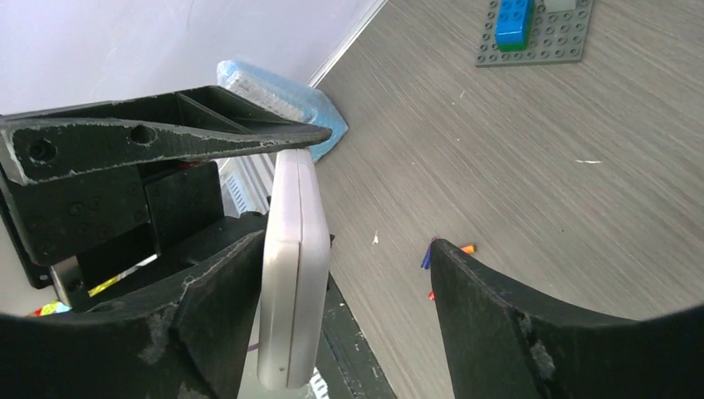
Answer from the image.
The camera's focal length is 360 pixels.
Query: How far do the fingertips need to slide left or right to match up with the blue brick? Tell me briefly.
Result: Something like 195 mm to the right.
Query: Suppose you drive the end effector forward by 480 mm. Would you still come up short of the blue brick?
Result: no
